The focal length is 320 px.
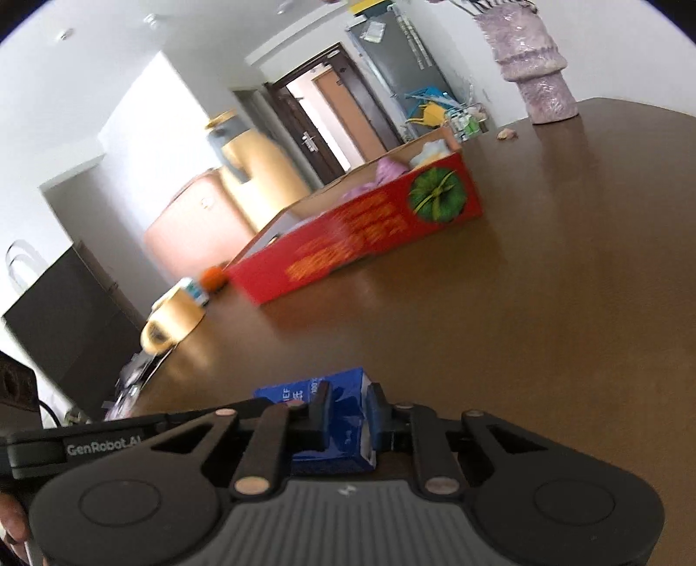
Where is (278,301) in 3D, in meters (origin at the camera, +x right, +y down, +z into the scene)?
(-0.091, -0.016, 0.407)

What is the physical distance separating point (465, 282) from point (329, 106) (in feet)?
16.622

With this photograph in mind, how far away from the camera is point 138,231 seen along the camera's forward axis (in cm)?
312.8

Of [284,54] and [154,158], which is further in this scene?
[284,54]

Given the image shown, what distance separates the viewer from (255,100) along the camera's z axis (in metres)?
3.293

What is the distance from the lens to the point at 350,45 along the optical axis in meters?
3.296

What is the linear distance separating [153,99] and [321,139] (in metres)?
2.567

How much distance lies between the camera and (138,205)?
2918mm

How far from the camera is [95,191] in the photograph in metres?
2.834

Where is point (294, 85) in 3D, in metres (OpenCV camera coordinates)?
(-0.836, -3.478, 3.977)

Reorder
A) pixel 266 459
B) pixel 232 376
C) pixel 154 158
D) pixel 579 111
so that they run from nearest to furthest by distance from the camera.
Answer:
pixel 266 459 → pixel 232 376 → pixel 579 111 → pixel 154 158

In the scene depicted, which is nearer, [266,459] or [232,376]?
[266,459]

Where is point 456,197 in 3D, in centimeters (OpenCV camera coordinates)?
(10.3, -11.2, 28.4)

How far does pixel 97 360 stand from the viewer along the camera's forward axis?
525mm

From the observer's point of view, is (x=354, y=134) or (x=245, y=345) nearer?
(x=245, y=345)

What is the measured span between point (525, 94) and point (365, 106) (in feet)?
14.048

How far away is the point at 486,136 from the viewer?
1.753 ft

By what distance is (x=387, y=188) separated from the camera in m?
0.293

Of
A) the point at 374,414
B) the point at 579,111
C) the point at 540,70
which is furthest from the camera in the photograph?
the point at 579,111

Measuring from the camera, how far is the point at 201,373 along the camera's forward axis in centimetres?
37.4

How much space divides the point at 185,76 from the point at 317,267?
3.187 m

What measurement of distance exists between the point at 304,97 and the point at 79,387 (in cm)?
503.2

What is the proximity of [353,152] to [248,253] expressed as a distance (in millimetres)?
4816
